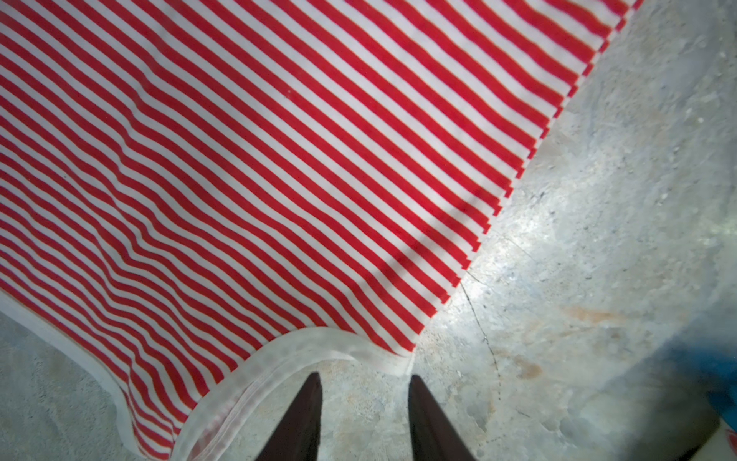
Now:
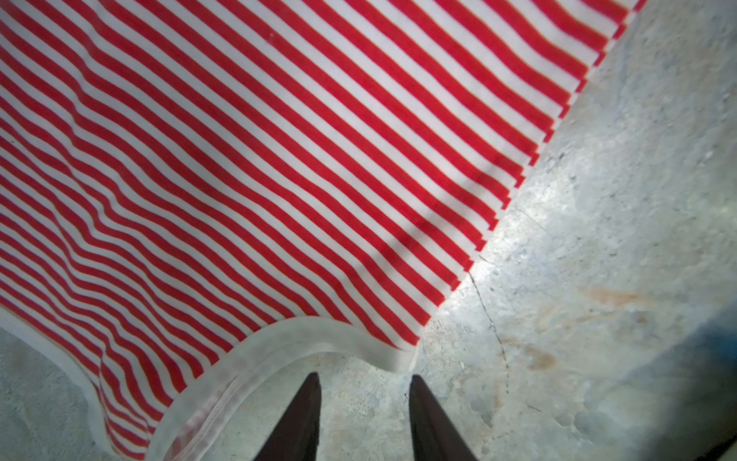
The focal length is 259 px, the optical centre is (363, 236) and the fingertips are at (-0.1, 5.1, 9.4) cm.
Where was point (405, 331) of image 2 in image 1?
[403, 339]
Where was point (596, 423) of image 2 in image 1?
[579, 428]
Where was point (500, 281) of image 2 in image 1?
[491, 299]
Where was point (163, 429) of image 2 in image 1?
[187, 430]
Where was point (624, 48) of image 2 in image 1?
[590, 110]
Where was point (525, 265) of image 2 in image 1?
[513, 286]
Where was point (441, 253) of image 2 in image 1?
[432, 271]
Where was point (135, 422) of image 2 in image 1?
[161, 424]
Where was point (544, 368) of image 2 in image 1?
[532, 377]
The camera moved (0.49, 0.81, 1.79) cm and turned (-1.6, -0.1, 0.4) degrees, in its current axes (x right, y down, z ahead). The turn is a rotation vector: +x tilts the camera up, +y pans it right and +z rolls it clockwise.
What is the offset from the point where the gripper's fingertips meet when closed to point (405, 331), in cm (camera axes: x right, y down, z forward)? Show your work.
Same point in image 1: (403, 339)
Lens distortion: small
Without the rotation = (403, 339) rotated by (1.6, 0.1, -0.4) degrees = (404, 330)
Parallax in x = 404 − 405 = -1 px, too small to triangulate
Depth ≈ 12.9 cm
Right of the camera ≈ 2.1 cm
Down from the camera ≈ 4.4 cm
Offset = (right, down, depth) − fingertips = (2.1, 4.4, 12.9) − (-0.1, 5.1, 9.4) = (2.2, -0.7, 3.5) cm
If I closed now, would that point be between the fingertips? no
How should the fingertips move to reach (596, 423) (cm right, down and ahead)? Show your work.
Same point in image 1: (579, 428)
Lens distortion: small
Without the rotation = (579, 428) rotated by (1.6, 0.1, -0.4) degrees = (577, 416)
Parallax in x = 577 − 596 = -19 px
Pixels from centre = 577 − 363 = 214 px
Depth = (focal length × move right − pixels from centre × move ahead) / parallax = (259 × 0.49 − 214 × 1.79) / (-19) = (126.91 − 383.06) / (-19) = -256.15 / (-19) = 13.5 cm
Right of the camera ≈ 12.2 cm
Down from the camera ≈ 9.1 cm
Offset = (right, down, depth) − fingertips = (12.2, 9.1, 13.5) − (-0.1, 5.1, 9.4) = (12.3, 4.0, 4.1) cm
If I closed now, would that point be between the fingertips? no
